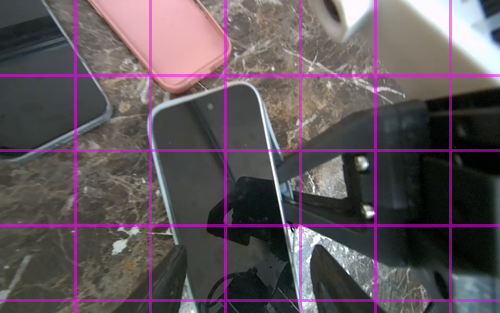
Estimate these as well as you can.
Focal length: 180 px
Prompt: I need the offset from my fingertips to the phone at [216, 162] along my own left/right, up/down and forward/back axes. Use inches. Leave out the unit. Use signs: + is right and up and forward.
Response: [-0.7, 1.5, 1.1]

